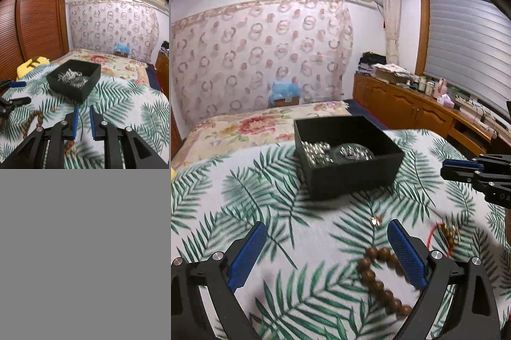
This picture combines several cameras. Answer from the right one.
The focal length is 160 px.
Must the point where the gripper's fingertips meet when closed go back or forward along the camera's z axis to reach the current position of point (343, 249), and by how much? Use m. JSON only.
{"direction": "forward", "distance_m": 0.025}

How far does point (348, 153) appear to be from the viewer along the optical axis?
270 millimetres

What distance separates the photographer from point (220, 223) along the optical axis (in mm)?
149

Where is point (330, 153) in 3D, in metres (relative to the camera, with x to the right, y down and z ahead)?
(-0.017, -0.027, 0.270)

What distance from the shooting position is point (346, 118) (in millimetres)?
275

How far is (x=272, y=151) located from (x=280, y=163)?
0.03 metres

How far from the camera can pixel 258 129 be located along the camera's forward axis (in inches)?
35.84

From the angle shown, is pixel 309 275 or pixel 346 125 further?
pixel 346 125

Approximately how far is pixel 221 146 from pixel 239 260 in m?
0.93

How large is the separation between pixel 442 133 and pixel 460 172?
1.26 meters

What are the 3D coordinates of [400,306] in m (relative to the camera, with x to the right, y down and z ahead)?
(0.059, 0.123, 0.100)

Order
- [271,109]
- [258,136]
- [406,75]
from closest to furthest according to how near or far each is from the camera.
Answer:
[258,136], [271,109], [406,75]

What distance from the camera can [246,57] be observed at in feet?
4.13

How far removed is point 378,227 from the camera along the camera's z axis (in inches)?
7.01

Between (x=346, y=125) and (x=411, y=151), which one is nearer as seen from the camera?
(x=346, y=125)

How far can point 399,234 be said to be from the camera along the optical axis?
0.09 m

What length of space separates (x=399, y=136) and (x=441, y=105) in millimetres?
1179

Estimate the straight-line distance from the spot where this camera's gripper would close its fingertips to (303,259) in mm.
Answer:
55

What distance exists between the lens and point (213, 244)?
0.13m

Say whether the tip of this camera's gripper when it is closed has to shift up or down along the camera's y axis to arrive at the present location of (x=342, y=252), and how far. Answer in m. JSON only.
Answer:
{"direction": "down", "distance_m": 0.043}

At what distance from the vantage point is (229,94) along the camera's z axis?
1410 mm

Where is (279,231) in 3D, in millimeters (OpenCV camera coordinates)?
(-67, 67, 158)

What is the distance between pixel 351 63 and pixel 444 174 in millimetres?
2252

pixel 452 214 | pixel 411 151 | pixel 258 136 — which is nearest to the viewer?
pixel 452 214

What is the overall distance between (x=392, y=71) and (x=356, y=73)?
0.75m

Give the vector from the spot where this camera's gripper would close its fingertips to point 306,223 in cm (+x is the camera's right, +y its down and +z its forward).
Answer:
(-2.7, 1.9, 4.3)
